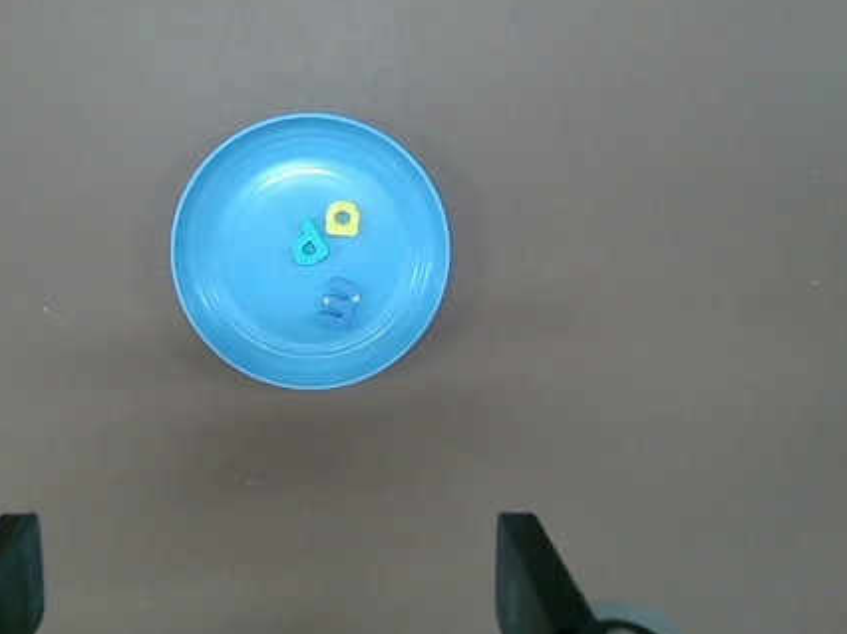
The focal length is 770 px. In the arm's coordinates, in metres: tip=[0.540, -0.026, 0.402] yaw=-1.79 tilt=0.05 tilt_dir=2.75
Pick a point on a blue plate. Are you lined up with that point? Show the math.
Blue plate: at (311, 241)
Going straight down, the gripper lands at: (311, 248)
Offset right in the image ≈ 0.000 m
Offset up in the image ≈ 0.005 m
Image right, in the arm's axes = (cos(yaw), sin(yaw)) = (cos(-1.79), sin(-1.79)) = (-0.217, -0.976)
Image up, in the arm's axes = (-sin(yaw), cos(yaw)) = (0.976, -0.217)
Move = offset right * image right + offset up * image up = 0.000 * (-0.217, -0.976) + 0.005 * (0.976, -0.217) = (0.005, -0.001) m
Target = tip + move = (0.540, -0.026) + (0.005, -0.001) = (0.545, -0.027) m
Length of the move = sqrt(0.005^2 + (-0.001)^2) = 0.005 m
Lined up (within 0.02 m)? 0.005 < 0.02, so yes
